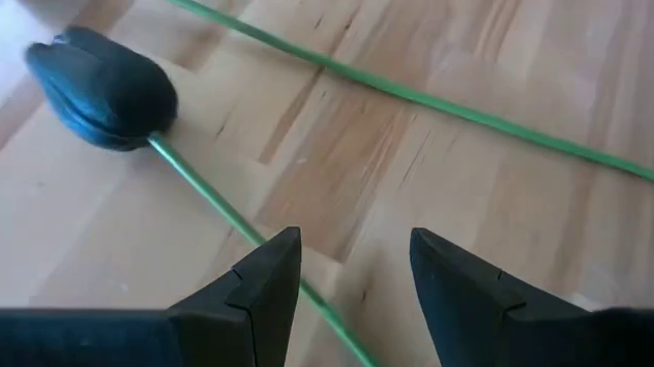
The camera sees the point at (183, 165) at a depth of 127 mm.
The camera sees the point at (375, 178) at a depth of 137 mm.
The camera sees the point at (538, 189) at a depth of 143 mm.
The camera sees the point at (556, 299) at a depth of 62 mm.
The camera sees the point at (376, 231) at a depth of 131 mm.
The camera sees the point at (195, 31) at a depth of 150 mm.
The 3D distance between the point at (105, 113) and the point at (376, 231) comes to 103 mm.
